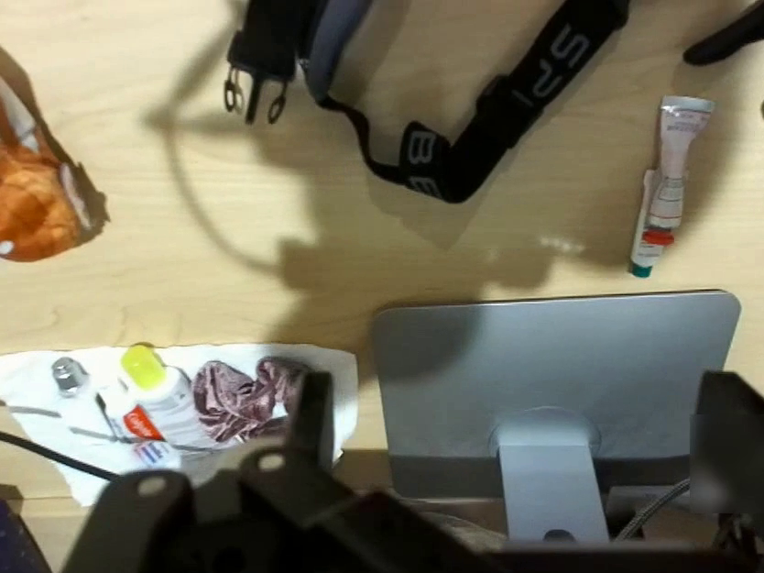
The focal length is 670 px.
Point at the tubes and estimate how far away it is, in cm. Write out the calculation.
Pixel: (669, 194)
Edge pixels: (638, 277), (689, 97)
Span in pixels = sqrt((689 - 638)^2 + (277 - 97)^2) = 187 px
Physical span: about 10.9 cm
Depth = focal length * physical span / span in pixels = 670 * 10.9 / 187 = 39.1 cm
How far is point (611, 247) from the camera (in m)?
0.421
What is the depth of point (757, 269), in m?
0.430
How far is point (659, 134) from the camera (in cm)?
37.3
